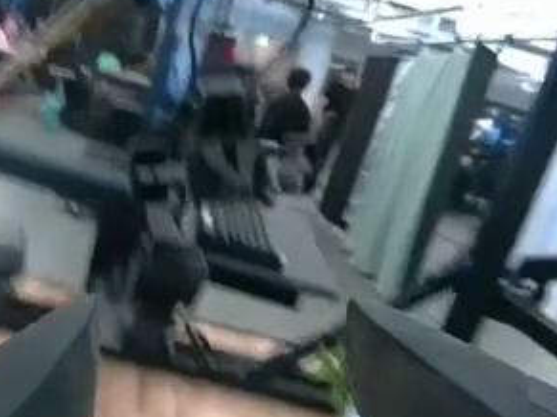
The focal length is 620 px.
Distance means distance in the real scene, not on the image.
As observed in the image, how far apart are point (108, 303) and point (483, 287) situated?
452 millimetres

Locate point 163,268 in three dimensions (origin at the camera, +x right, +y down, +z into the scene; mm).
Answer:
(-133, 70, 706)

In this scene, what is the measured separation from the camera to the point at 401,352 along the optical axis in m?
0.089

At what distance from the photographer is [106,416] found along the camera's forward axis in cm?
63.1

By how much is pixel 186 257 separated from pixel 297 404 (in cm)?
24.2

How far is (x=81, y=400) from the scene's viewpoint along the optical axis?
0.089 m

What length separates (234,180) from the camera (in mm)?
610

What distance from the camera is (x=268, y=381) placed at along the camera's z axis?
795mm

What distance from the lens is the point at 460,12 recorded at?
413.2 centimetres

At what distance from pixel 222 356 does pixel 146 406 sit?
0.150 meters

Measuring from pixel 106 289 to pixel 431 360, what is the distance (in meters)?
0.729

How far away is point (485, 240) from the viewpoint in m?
0.772

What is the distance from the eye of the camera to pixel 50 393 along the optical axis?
73 mm

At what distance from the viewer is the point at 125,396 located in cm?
67.5

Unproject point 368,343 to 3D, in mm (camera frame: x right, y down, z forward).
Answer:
(13, 21, 100)

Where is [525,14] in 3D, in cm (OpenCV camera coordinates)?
(148.9, -119.6, 413.2)
